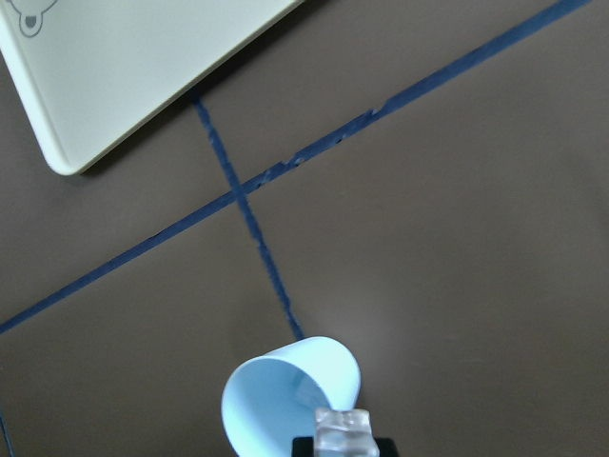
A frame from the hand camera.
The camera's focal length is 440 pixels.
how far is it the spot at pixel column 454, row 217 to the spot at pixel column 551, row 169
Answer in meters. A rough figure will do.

0.06 meters

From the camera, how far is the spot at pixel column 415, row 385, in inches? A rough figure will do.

12 inches

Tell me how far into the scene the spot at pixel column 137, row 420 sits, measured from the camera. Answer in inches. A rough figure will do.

16 inches

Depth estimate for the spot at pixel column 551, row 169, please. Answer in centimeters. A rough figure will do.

27 centimeters

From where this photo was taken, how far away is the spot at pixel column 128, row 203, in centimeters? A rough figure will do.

41 centimeters

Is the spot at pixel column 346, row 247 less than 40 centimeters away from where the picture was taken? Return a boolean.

true

